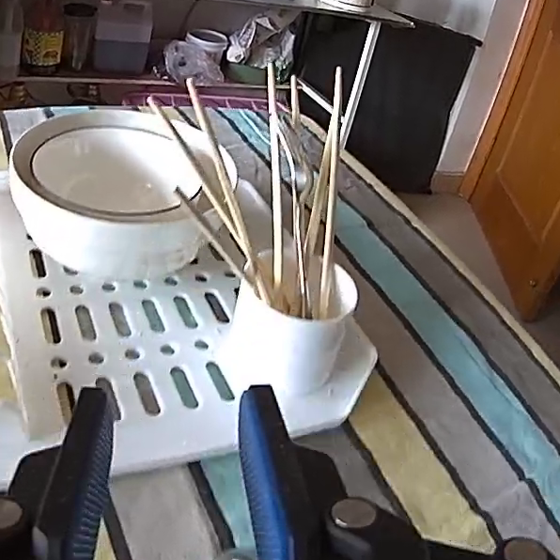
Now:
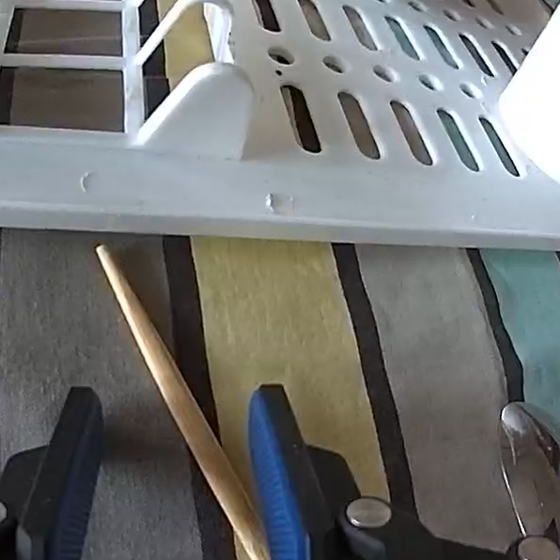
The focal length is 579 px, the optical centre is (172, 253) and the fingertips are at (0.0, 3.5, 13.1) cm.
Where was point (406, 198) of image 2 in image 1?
[133, 443]
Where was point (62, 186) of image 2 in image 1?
out of view
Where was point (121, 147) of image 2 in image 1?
out of view
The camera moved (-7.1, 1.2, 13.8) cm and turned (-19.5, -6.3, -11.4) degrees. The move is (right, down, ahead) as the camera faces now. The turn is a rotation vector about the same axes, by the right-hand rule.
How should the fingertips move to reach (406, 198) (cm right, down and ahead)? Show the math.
Match in image 1: (133, 443)
Lens distortion: too large to triangulate
Depth ≈ 17.4 cm
Right of the camera ≈ 7.5 cm
Down from the camera ≈ -1.8 cm
Offset = (right, down, depth) - fingertips = (7.5, -1.8, 17.4) - (0.0, 3.5, 13.1) = (7.5, -5.3, 4.3) cm
If I closed now, would that point be between the fingertips? no
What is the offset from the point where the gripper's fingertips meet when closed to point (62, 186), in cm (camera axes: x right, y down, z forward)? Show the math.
Match in image 1: out of view, so can't triangulate
Depth ≈ 14.9 cm
Right of the camera = (x - centre x) · depth / focal length = (62 - 172) · 14.9 / 579 = -2.8 cm
Down from the camera = (y - centre y) · depth / focal length = (186 - 253) · 14.9 / 579 = -1.7 cm
Offset = (right, down, depth) - fingertips = (-2.8, -1.7, 14.9) - (0.0, 3.5, 13.1) = (-2.8, -5.2, 1.8) cm
If I closed now, would that point be between the fingertips? no
